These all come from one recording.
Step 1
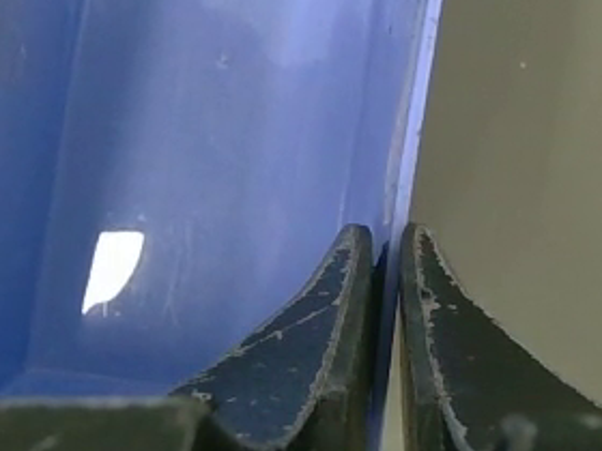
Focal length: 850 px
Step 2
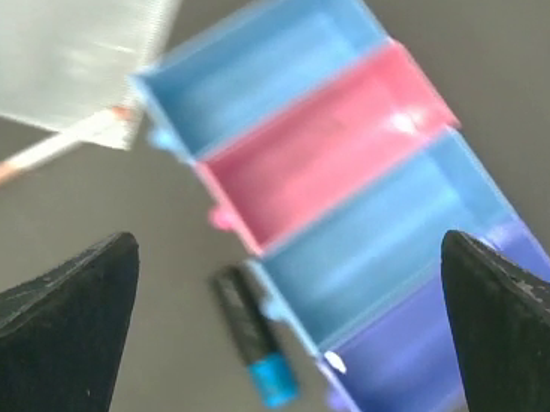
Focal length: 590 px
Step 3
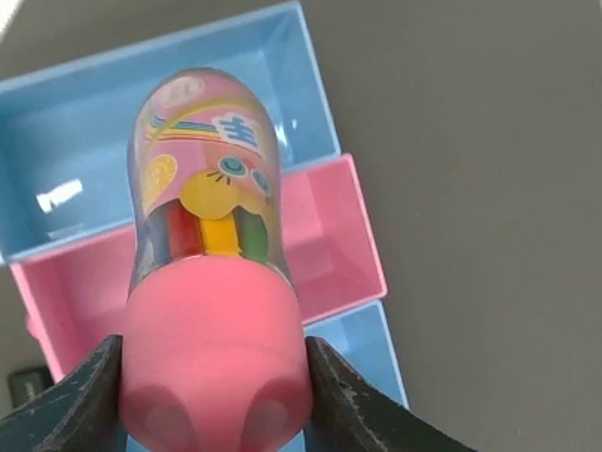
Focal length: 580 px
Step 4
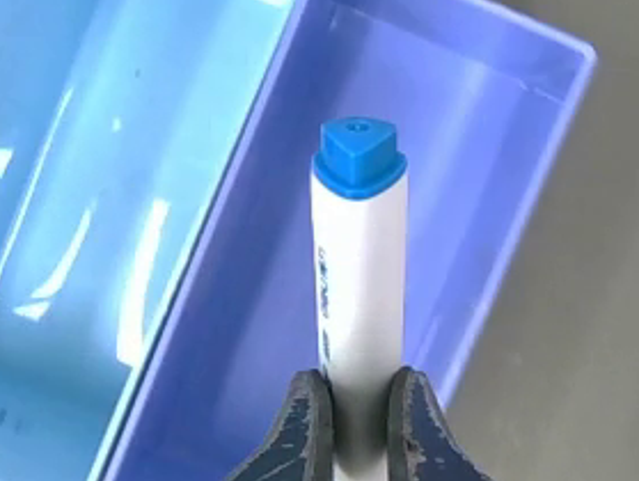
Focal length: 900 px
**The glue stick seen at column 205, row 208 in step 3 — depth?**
The glue stick seen at column 205, row 208 in step 3 sits about 140mm away.

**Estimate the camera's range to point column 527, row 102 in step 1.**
Estimated at 207mm.

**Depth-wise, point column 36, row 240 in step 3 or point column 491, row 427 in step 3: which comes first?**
Point column 36, row 240 in step 3.

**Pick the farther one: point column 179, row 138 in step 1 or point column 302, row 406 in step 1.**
Point column 179, row 138 in step 1, it's more distant.

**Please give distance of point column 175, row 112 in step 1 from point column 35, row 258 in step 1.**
roughly 45mm

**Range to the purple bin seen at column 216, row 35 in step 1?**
Maybe 202mm.

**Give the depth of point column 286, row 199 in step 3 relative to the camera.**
I'd estimate 355mm.

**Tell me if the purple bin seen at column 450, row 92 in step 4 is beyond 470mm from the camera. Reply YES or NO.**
NO

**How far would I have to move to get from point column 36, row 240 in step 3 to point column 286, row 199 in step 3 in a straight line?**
About 146mm, straight-line.

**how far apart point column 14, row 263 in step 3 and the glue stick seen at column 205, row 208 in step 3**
They're about 150mm apart.

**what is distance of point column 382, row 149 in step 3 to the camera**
About 375mm.

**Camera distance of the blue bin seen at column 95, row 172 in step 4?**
303mm.

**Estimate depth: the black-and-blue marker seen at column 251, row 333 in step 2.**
The black-and-blue marker seen at column 251, row 333 in step 2 sits about 445mm away.

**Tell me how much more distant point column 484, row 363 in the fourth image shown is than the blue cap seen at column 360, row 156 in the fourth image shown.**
I'd say 194mm.

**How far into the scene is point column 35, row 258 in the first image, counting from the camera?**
Close to 199mm.

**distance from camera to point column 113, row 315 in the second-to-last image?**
Maybe 329mm.

